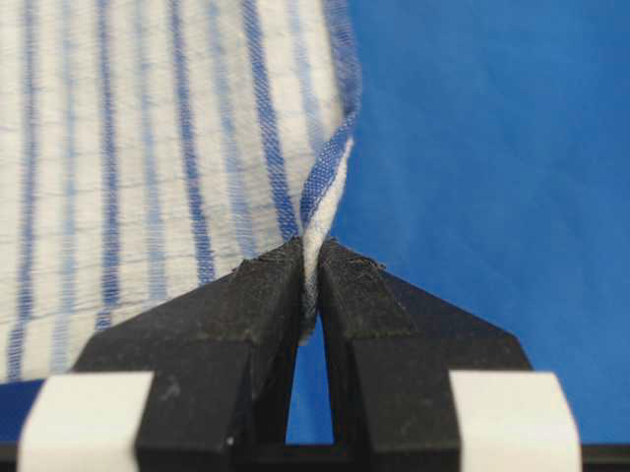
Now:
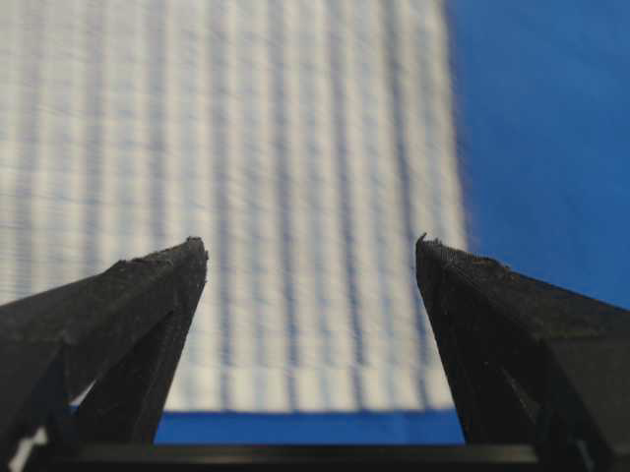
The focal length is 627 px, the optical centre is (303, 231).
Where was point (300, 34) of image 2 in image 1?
out of view
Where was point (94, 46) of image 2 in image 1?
out of view
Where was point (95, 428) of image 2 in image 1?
on the gripper
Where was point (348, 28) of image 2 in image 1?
out of view
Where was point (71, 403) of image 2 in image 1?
on the gripper
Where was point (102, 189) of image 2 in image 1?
out of view
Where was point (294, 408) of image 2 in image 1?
hidden
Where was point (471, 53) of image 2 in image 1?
out of view
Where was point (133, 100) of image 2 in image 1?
out of view
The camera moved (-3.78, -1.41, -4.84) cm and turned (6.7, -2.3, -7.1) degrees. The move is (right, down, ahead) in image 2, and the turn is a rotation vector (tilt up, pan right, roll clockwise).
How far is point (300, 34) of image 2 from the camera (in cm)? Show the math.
Match in image 1: out of view, so can't triangulate
Depth: about 27.9 cm
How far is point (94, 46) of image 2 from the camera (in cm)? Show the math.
Match in image 1: out of view, so can't triangulate
Depth: about 26.7 cm
